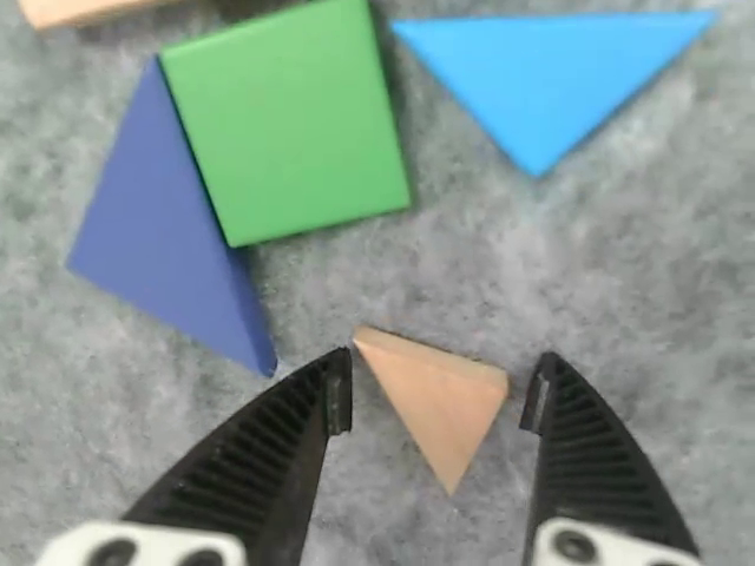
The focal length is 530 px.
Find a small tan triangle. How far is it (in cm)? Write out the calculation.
Position in the image: (439, 408)
Endpoints: (398, 415), (483, 362)
Apparent span = √((483 - 398)² + (415 - 362)²) = 100 px
Physical span ≈ 2.2 cm
Depth = focal length · physical span / apparent span = 530 · 2.2 / 100 = 11.7 cm
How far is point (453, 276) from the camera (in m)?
0.111
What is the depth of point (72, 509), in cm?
15.9
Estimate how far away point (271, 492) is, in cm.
8.7
